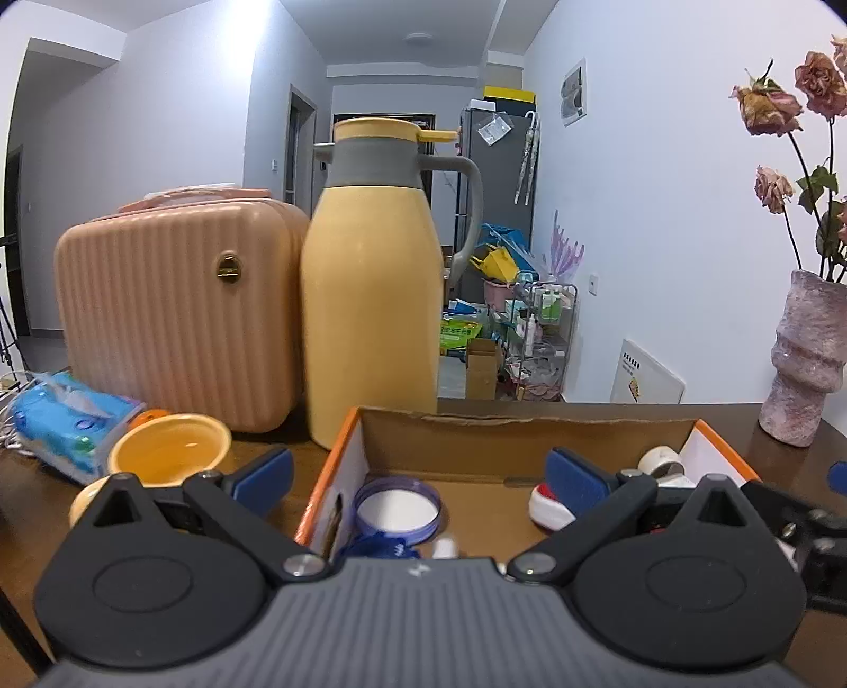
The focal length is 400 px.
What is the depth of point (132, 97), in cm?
193.9
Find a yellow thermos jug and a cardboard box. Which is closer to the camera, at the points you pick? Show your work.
Yellow thermos jug: pixel (371, 268), depth ≈ 32.7 cm
Cardboard box: pixel (483, 352), depth ≈ 213.4 cm
Compare the depths: 32.7 < 213.4
Closer to the camera: yellow thermos jug
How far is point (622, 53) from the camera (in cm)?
115.8
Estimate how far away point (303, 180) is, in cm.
362.7
